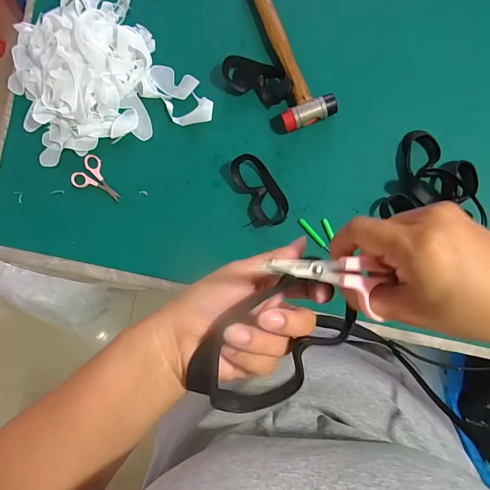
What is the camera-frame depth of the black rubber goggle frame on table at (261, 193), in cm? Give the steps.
Opposite edges: (244, 153), (275, 225)
Physical span across the line of sight ≈ 13.9 cm
Span in pixels = √((275 - 244)² + (225 - 153)²) = 78 px
Focal length ≈ 350 px
Depth = focal length · physical span / span in pixels = 350 · 13.9 / 78 = 62.4 cm
